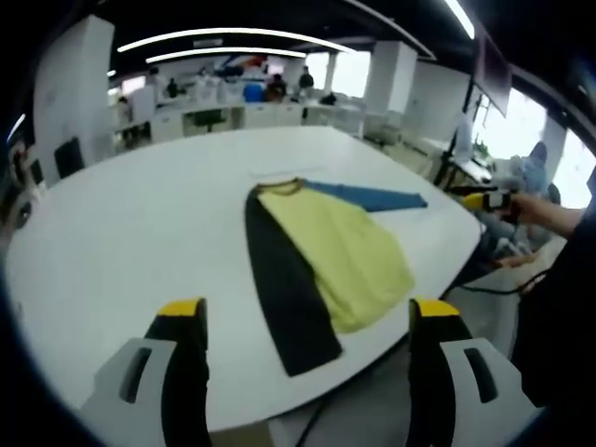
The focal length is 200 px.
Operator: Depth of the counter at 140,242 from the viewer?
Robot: 12.7 inches or so.
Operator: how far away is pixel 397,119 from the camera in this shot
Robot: The camera is 130.3 inches from pixel 397,119.
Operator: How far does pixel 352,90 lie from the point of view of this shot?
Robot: It's about 169.5 inches away.
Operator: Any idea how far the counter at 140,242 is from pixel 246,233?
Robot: Just about 10.1 inches.
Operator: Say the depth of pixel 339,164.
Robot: Looks like 30.4 inches.
